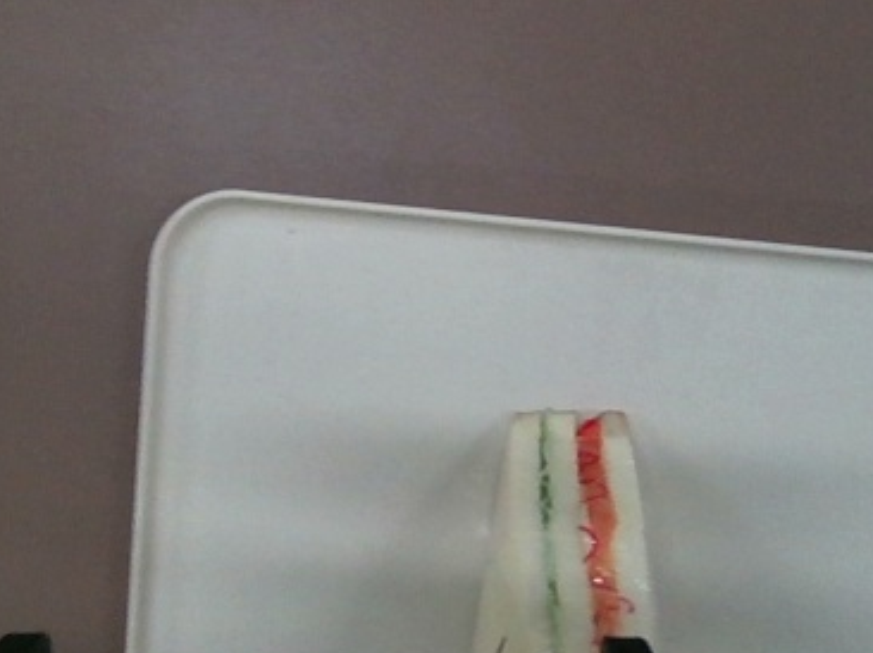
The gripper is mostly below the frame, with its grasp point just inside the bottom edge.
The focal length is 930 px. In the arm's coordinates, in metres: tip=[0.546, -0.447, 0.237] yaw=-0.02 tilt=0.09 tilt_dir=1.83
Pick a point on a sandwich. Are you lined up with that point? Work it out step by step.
Sandwich: at (568, 592)
Spot straight below the gripper: (384, 433)
Gap right in the image ≈ 0.071 m
Gap up in the image ≈ -0.054 m
Image right, in the arm's axes = (cos(yaw), sin(yaw)) = (cos(-0.02), sin(-0.02)) = (1.000, -0.020)
Image up, in the arm's axes = (-sin(yaw), cos(yaw)) = (0.020, 1.000)
Move = gap right * image right + gap up * image up = 0.071 * (1.000, -0.020) + (-0.054) * (0.020, 1.000) = (0.070, -0.055) m
Target = tip + move = (0.546, -0.447) + (0.070, -0.055) = (0.616, -0.502) m
Distance to move = sqrt(0.070^2 + (-0.055)^2) = 0.089 m
Lined up (within 0.02 m)? 0.089 >= 0.02, so no
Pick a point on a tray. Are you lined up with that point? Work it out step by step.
Tray: at (351, 482)
Spot straight below the gripper: (384, 433)
Gap right in the image ≈ -0.015 m
Gap up in the image ≈ -0.021 m
Image right, in the arm's axes = (cos(yaw), sin(yaw)) = (cos(-0.02), sin(-0.02)) = (1.000, -0.020)
Image up, in the arm's axes = (-sin(yaw), cos(yaw)) = (0.020, 1.000)
Move = gap right * image right + gap up * image up = -0.015 * (1.000, -0.020) + (-0.021) * (0.020, 1.000) = (-0.015, -0.021) m
Target = tip + move = (0.546, -0.447) + (-0.015, -0.021) = (0.531, -0.468) m
Distance to move = sqrt((-0.015)^2 + (-0.021)^2) = 0.026 m
Lined up (within 0.02 m)? 0.026 >= 0.02, so no
